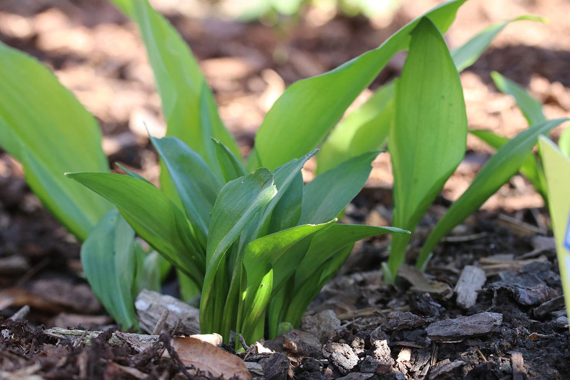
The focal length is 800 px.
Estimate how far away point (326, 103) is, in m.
0.503
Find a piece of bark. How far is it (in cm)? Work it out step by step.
Position in the image: (464, 327)
Opposite edges: (427, 334), (502, 319)
Apparent size = √((502 - 427)² + (334 - 319)²) = 76 px
Real size ≈ 4.3 cm
Depth = focal length × real size / apparent size = 800 × 4.3 / 76 = 45.3 cm
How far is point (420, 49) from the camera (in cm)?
48.3
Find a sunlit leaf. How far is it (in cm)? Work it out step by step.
Position in the image: (422, 132)
Opposite edges: (391, 280), (434, 25)
Apparent size = √((434 - 391)² + (280 - 25)²) = 259 px
Real size ≈ 16.1 cm
Depth = focal length × real size / apparent size = 800 × 16.1 / 259 = 49.7 cm
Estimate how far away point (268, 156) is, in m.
0.519
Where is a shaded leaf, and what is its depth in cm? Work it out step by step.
Position in the image: (227, 231)
Opposite edges: (202, 330), (261, 168)
Apparent size = √((261 - 202)² + (330 - 168)²) = 172 px
Real size ≈ 9.0 cm
Depth = focal length × real size / apparent size = 800 × 9.0 / 172 = 41.9 cm
